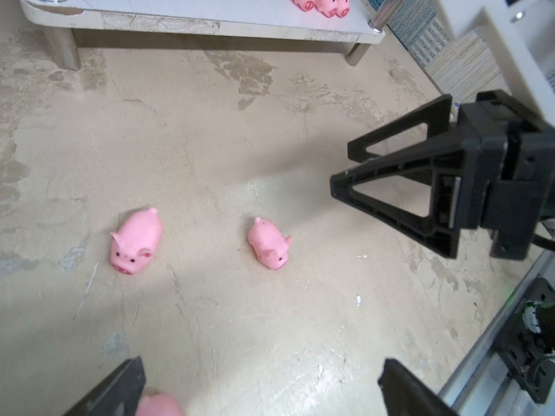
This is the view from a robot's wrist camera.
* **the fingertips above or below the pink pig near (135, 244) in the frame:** below
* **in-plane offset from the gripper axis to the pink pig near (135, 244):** 93mm to the left; 22mm down
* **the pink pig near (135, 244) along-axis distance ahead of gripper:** 97mm
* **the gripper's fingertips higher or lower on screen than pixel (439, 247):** lower
